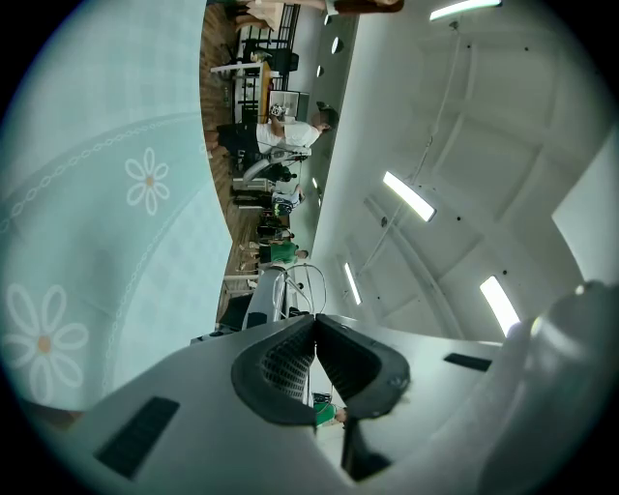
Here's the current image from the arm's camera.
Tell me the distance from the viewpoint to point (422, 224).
approximately 244.2 centimetres

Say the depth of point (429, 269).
approximately 229.2 centimetres

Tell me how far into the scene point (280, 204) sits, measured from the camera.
approximately 270.5 centimetres

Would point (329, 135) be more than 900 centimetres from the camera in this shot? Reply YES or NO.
NO

